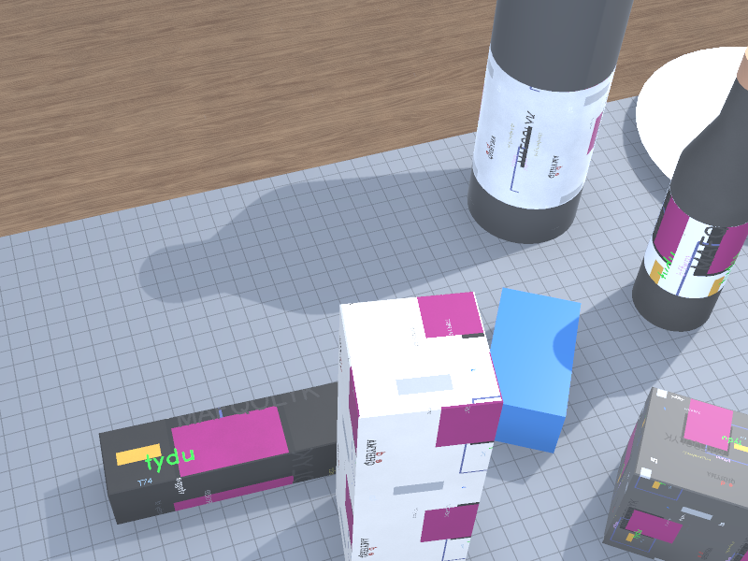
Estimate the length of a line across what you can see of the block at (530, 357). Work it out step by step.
Real span: about 10.5 cm
Edge pixels: (519, 445), (539, 294)
Span in pixels = sqrt((539 - 519)^2 + (445 - 294)^2) = 152 px
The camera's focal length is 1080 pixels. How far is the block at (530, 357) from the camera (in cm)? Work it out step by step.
Depth = focal length * real span / span in pixels = 1080 * 10.5 / 152 = 74.6 cm
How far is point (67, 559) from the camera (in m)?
0.664
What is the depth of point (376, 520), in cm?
58.5
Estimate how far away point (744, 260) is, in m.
0.839
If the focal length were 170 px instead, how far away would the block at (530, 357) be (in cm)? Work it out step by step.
Depth = focal length * real span / span in pixels = 170 * 10.5 / 152 = 11.7 cm
